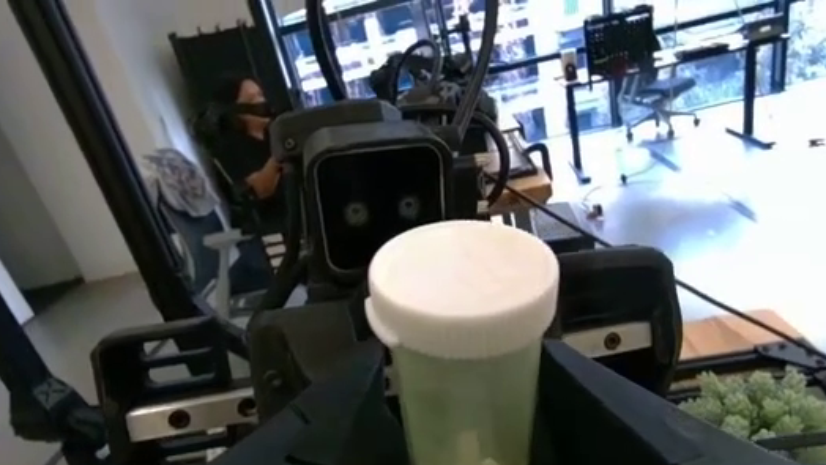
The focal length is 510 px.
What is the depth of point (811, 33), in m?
4.093
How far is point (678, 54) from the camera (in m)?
4.250
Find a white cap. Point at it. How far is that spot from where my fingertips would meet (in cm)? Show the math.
Where the fingertips would meet: pixel (470, 372), depth ≈ 10.9 cm
White cap: pixel (464, 275), depth ≈ 7.4 cm
Forward = object depth − fingertip depth = 7.4 − 10.9 = -3.5 cm
Right of the fingertips ≈ -0.4 cm
Down from the fingertips ≈ -2.0 cm
Distance = √(forward² + right² + down²) = √((-3.5)² + (-0.4)² + (-2.0)²) = 4.1 cm
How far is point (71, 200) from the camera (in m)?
3.976
